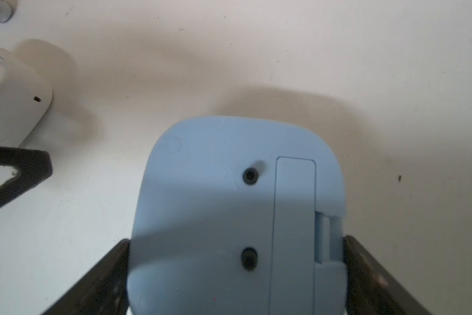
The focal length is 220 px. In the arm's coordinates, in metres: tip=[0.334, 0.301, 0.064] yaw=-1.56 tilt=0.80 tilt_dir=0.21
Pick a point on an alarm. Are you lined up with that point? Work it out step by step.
Alarm: pixel (236, 179)
Spot straight below the gripper: (233, 251)
Error right in the picture ≈ 0.004 m
Error up in the picture ≈ 0.027 m
Picture right, in the arm's axes = (cos(yaw), sin(yaw)) = (cos(-1.56), sin(-1.56)) = (0.011, -1.000)
Picture up, in the arm's axes = (-sin(yaw), cos(yaw)) = (1.000, 0.011)
Move = error right * picture right + error up * picture up = 0.004 * (0.011, -1.000) + 0.027 * (1.000, 0.011) = (0.027, -0.004) m
Target = tip + move = (0.334, 0.301) + (0.027, -0.004) = (0.361, 0.297) m
Distance to move = sqrt(0.027^2 + (-0.004)^2) = 0.027 m
Lined up (within 0.02 m)? 0.027 >= 0.02, so no
